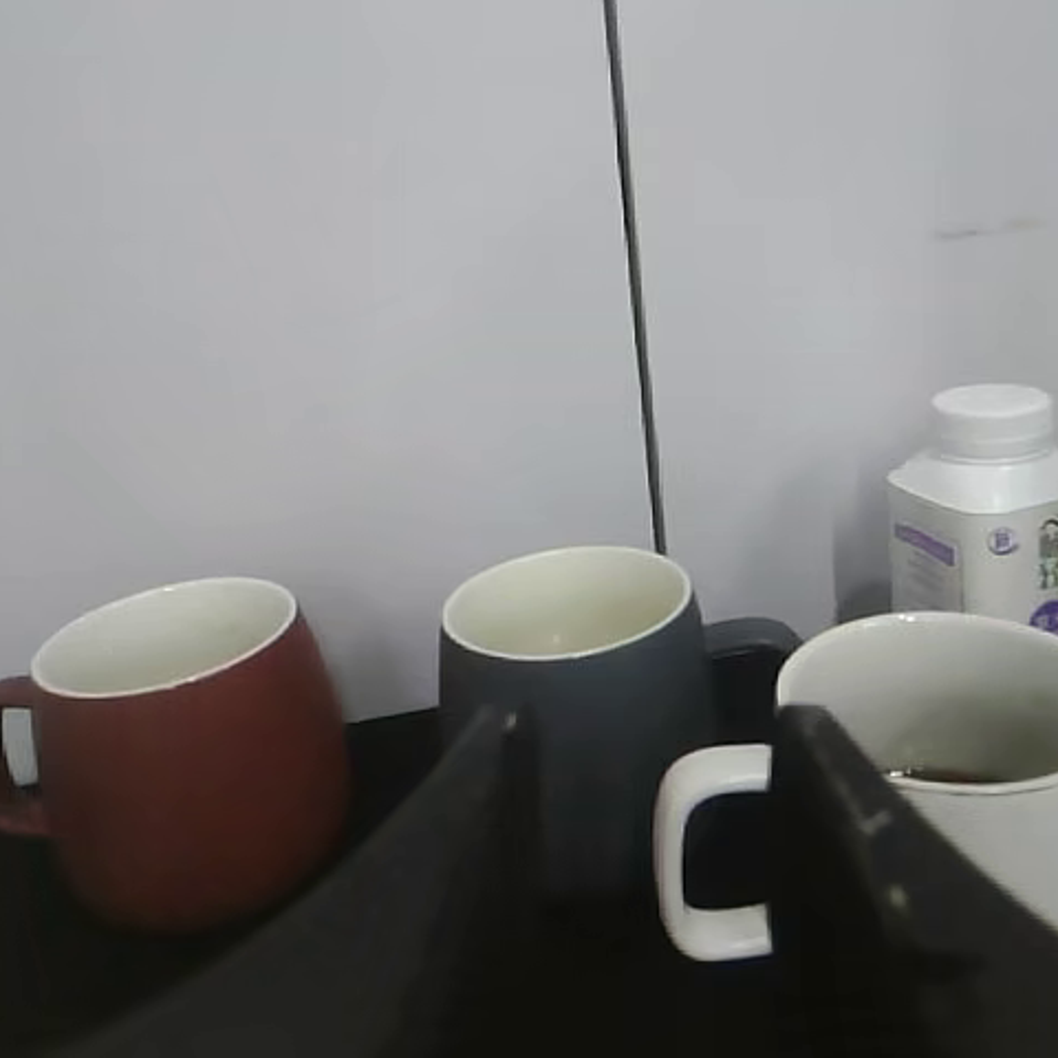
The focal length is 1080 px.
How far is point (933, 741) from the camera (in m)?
0.27
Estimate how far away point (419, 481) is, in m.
0.42
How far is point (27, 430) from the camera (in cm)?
38.9
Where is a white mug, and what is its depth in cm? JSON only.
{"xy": [999, 706], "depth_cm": 26.4}
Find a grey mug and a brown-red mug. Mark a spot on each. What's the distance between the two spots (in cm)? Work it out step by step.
Grey mug: at (640, 677), depth ≈ 30.6 cm
Brown-red mug: at (186, 710), depth ≈ 31.2 cm
Gap in the image plane ≈ 13.0 cm
Depth gap = 31.2 − 30.6 = 0.6 cm
Distance = √(gap in the image plane² + depth gap²) = √(13.0² + 0.6²) = 13.0 cm
